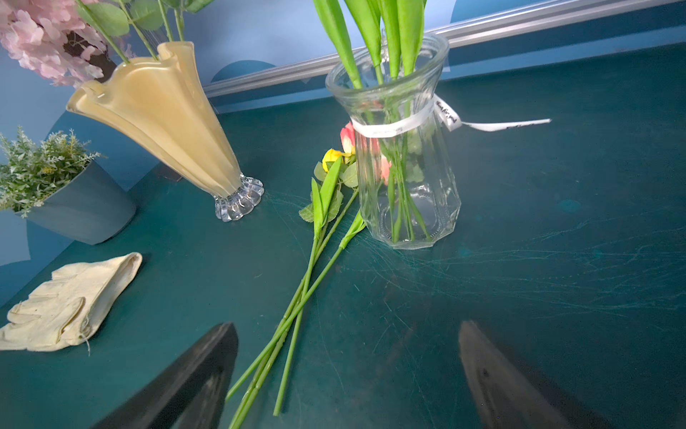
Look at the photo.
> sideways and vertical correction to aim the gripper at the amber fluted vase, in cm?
22cm to the left, then 6cm up.
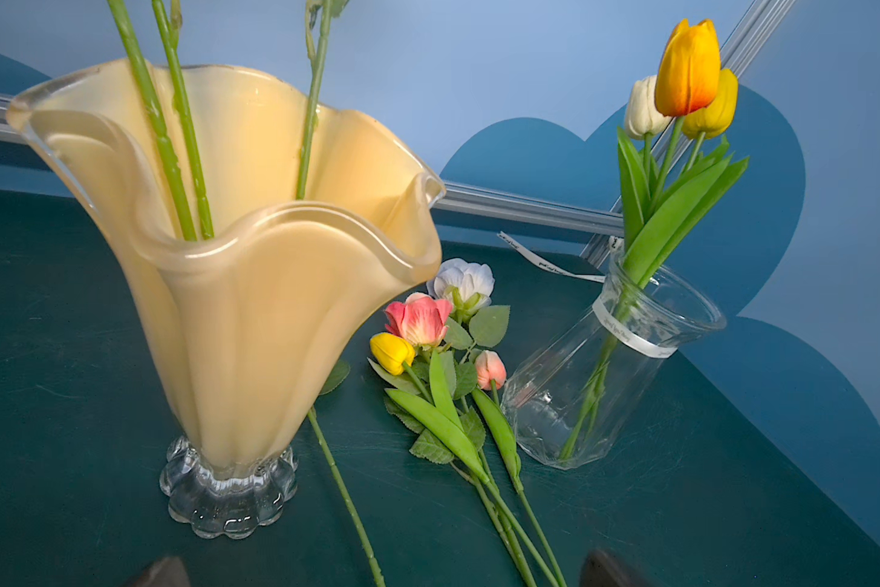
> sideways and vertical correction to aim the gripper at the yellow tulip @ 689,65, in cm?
17cm to the right, then 11cm up.
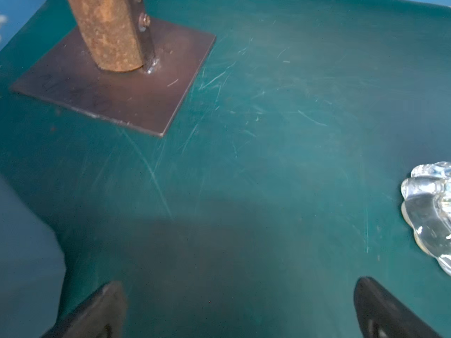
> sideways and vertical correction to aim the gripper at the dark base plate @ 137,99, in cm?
9cm to the left, then 3cm up.
